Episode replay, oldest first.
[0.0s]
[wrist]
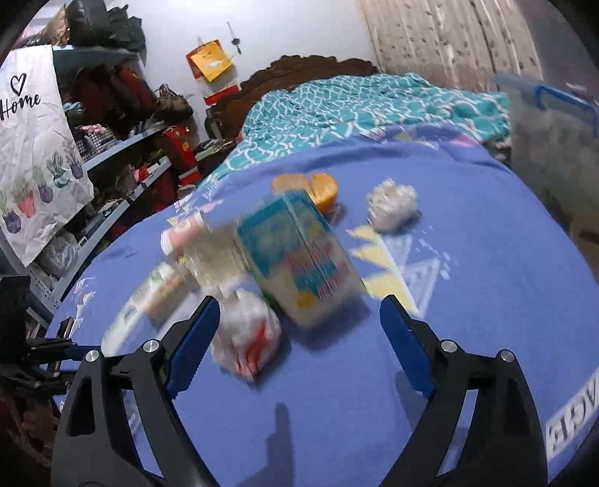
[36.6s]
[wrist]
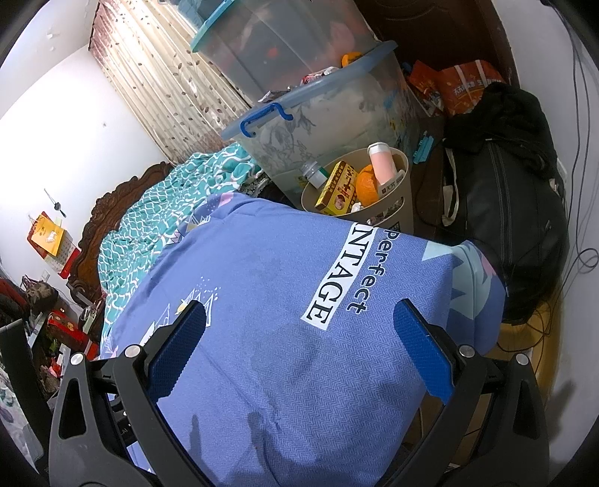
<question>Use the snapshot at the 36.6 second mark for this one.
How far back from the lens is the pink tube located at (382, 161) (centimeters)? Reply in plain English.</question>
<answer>That's 36.7 centimetres.</answer>
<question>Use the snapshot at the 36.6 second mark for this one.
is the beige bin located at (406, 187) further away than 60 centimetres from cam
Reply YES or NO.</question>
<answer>NO.</answer>
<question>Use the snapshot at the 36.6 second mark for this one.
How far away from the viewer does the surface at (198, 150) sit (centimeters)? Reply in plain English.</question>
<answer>About 187.1 centimetres from the camera.</answer>
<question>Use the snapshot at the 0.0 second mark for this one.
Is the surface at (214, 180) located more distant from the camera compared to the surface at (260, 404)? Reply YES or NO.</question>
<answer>YES.</answer>
